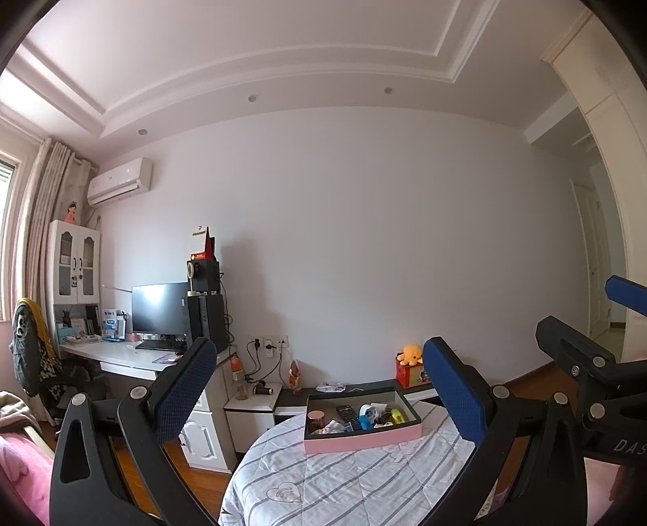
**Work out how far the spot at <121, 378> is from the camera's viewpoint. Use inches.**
63.5 in

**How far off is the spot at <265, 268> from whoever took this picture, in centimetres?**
167.5 cm

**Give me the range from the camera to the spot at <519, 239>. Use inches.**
66.4 in

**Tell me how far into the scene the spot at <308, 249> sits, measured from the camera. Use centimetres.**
168.8 cm

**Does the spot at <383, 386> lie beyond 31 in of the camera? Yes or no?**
yes

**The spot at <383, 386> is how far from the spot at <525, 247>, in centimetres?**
176.2 cm

